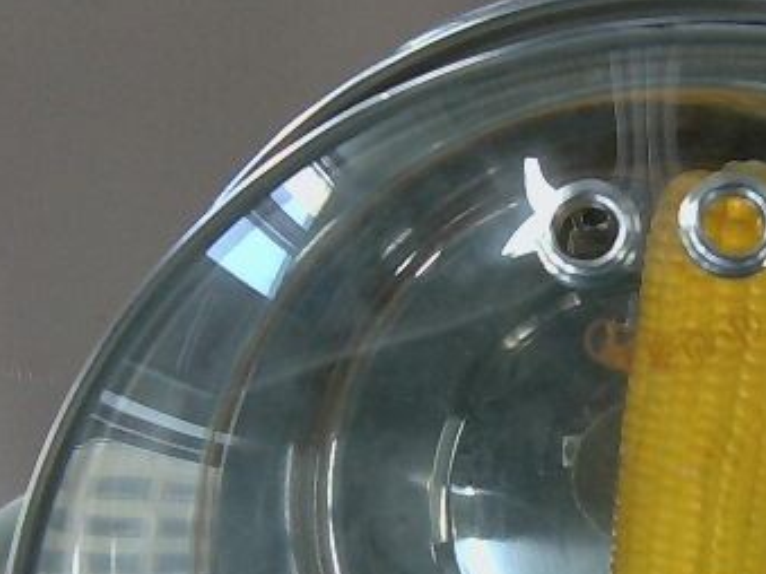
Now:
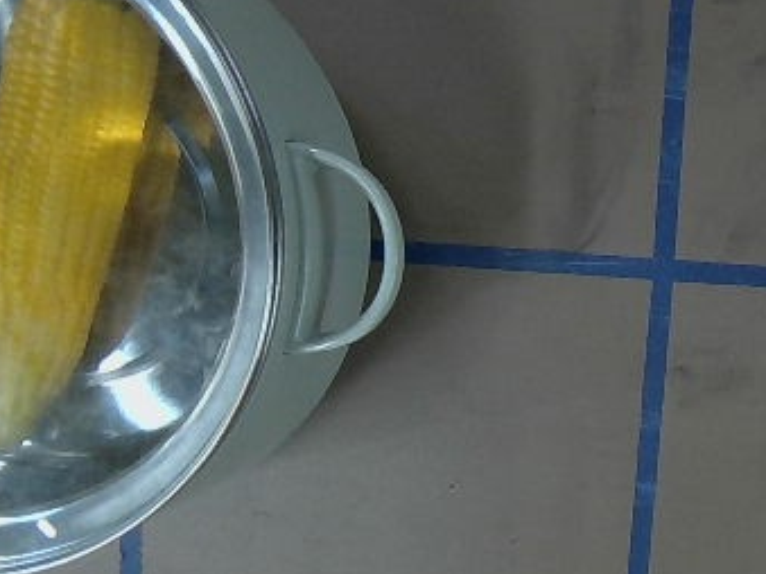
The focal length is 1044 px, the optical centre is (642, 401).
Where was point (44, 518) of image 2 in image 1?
out of view
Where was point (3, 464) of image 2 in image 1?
out of view
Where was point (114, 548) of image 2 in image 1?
out of view
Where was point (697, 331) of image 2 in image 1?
out of view
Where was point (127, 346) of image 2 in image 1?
out of view
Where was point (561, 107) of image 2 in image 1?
out of view
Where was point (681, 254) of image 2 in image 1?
out of view
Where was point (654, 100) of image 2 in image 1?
out of view
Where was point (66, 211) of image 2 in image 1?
out of view
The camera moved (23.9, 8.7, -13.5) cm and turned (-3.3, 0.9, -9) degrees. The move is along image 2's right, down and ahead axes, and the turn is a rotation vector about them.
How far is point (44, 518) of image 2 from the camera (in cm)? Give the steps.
Match in image 1: out of view, so can't triangulate
Estimated depth ≈ 37.2 cm
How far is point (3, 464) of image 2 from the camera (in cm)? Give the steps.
Match in image 1: out of view, so can't triangulate
Estimated depth ≈ 41.6 cm
